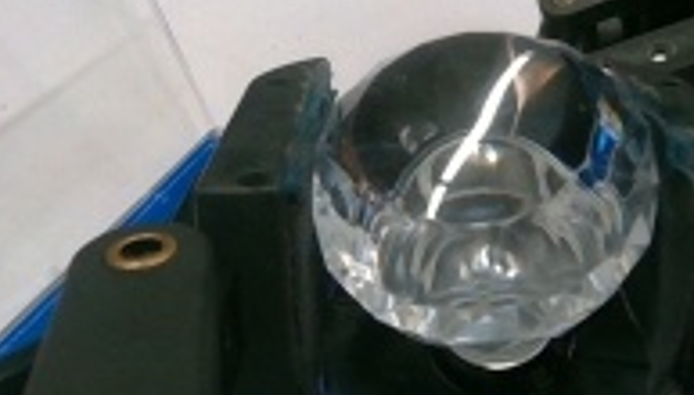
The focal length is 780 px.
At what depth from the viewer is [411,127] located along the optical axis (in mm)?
91

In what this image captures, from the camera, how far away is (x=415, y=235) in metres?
0.085

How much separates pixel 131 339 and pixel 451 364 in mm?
45

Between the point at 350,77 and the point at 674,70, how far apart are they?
18.8cm

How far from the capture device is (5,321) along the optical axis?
23.3 cm

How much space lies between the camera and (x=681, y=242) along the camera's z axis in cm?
8.5

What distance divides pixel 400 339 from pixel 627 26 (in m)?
0.083

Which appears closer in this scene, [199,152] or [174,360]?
[174,360]

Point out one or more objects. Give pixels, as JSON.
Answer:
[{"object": "clear faceted crystal ball", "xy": [483, 192]}]

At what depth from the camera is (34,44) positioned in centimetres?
21.5

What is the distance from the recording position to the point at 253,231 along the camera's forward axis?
0.273 feet

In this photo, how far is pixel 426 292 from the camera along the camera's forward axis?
0.084 m

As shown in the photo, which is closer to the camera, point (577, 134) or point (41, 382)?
point (41, 382)

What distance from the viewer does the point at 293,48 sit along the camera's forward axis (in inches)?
12.63

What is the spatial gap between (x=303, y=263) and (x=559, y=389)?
3.7cm

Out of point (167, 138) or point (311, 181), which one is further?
point (167, 138)

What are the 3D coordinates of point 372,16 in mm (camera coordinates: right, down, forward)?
(12, -79, 339)

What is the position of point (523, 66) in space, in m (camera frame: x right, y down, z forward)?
(0.022, -0.016, 0.093)
